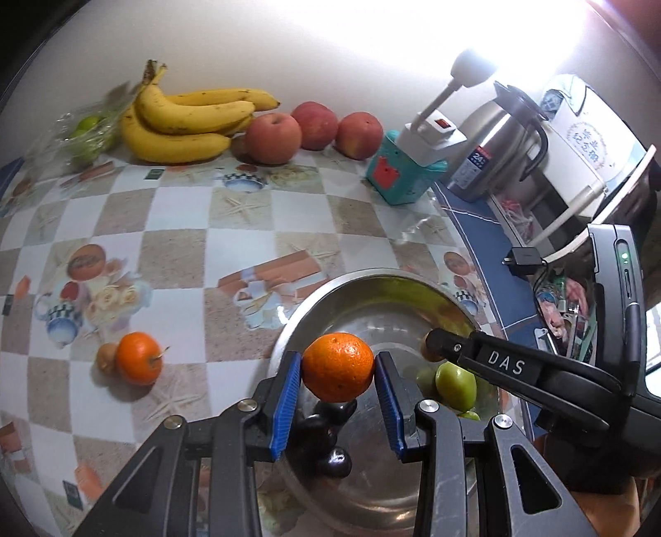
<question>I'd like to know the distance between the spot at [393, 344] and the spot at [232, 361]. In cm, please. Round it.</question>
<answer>Approx. 14 centimetres</answer>
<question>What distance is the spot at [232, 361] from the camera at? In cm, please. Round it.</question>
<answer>Approx. 17 centimetres</answer>
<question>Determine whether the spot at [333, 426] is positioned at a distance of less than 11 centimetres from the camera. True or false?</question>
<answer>False</answer>
